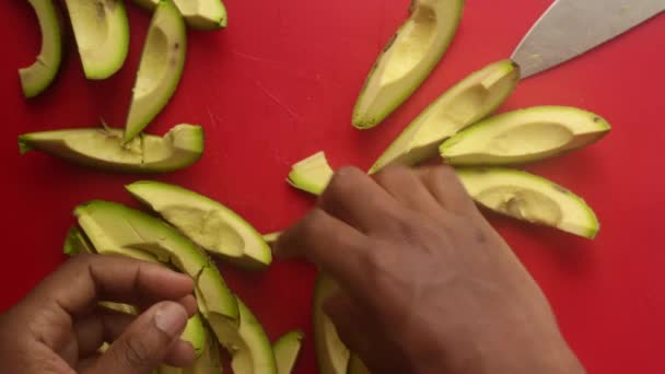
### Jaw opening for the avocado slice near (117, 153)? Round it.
2 cm.

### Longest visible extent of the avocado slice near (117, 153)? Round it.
9 cm.

